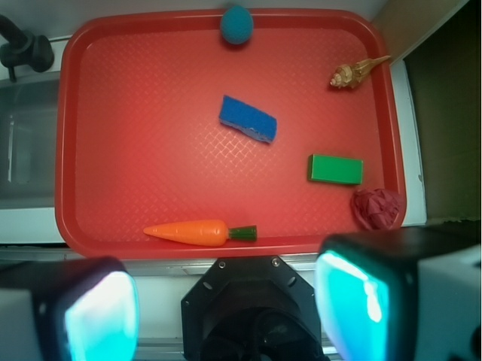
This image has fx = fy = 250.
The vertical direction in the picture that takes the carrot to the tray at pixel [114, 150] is up.
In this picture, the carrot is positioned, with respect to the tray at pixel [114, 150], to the right.
